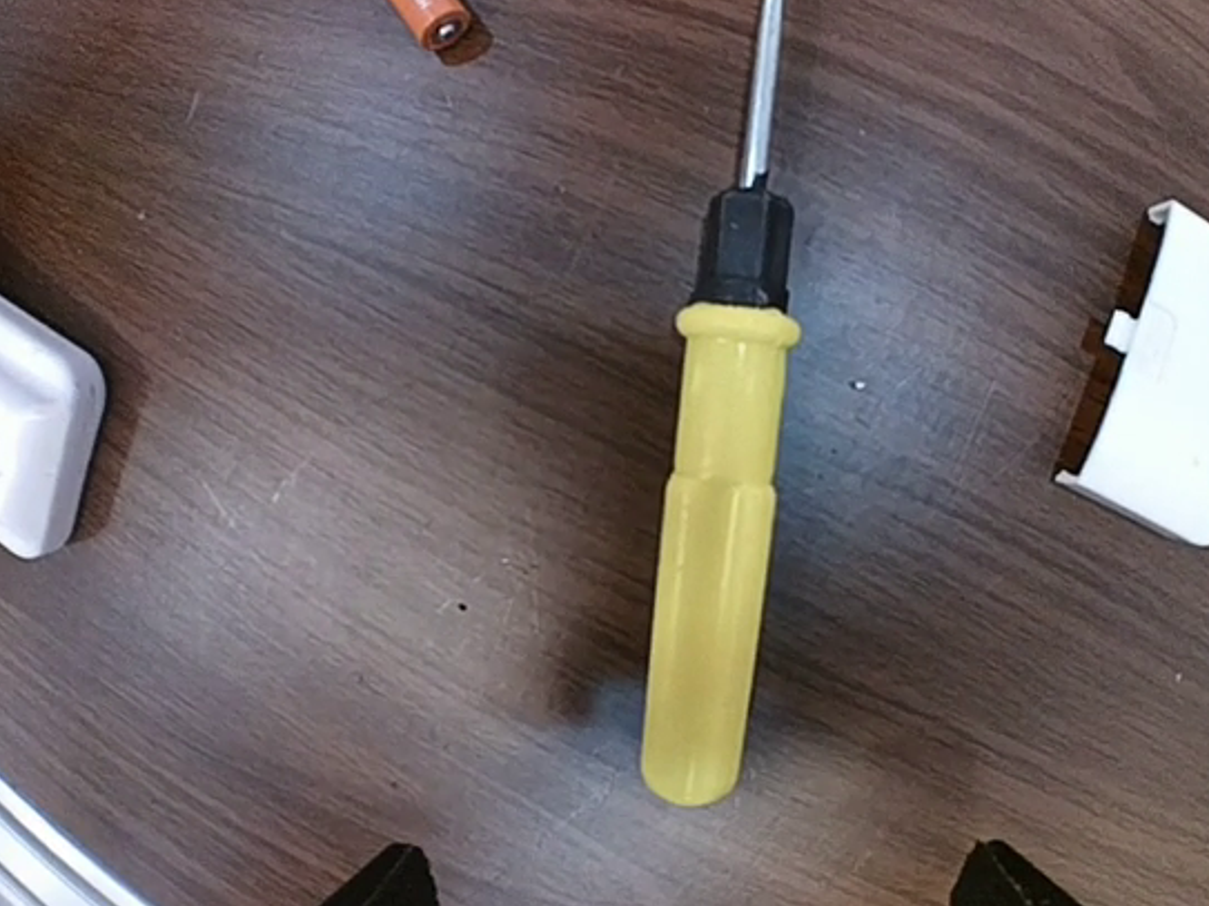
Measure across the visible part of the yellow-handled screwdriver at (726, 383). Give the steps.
Real size ≈ 1.5 cm
Edge pixels: (684, 380), (784, 388)
Apparent size = √((784 - 684)² + (388 - 380)²) = 100 px
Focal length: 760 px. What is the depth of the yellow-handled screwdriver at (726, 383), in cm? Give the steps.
Distance = focal length · real size / apparent size = 760 · 1.5 / 100 = 11.4 cm
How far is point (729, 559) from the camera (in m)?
0.110
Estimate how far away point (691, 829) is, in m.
0.134
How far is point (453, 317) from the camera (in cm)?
12.5
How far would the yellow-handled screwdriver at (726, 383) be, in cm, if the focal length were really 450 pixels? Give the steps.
Distance = focal length · real size / apparent size = 450 · 1.5 / 100 = 6.8 cm
